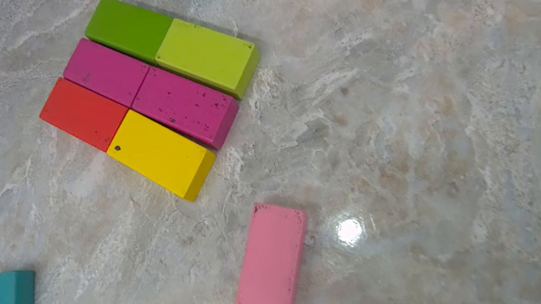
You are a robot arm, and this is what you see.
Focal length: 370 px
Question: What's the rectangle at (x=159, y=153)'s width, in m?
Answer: Just about 0.029 meters.

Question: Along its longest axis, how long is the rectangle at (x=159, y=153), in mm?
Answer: close to 63 millimeters

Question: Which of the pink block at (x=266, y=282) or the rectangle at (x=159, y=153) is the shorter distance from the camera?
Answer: The pink block, I think.

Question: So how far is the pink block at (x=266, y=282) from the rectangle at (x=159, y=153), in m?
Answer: They're about 0.094 meters apart.

